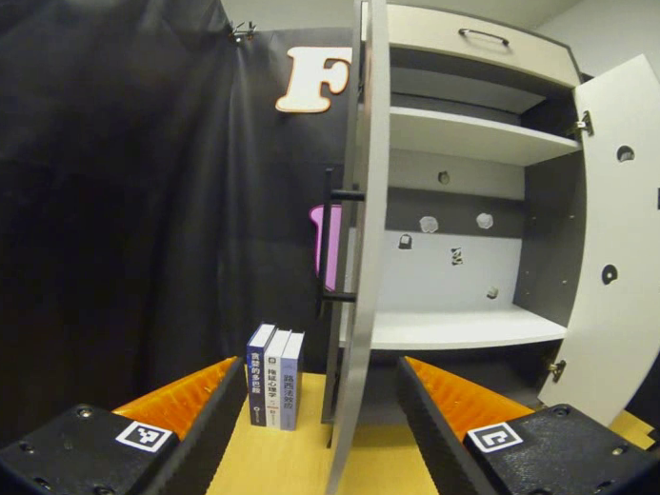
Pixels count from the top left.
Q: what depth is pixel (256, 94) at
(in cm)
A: I'd say 81.4 cm.
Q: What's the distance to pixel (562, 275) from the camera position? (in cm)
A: Close to 51.9 cm.
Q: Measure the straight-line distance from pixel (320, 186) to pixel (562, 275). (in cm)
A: About 69.5 cm, straight-line.
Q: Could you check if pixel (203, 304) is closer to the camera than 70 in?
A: Yes
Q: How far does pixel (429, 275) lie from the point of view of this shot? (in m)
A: Estimated at 0.733 m.
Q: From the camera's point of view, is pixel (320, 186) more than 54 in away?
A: No
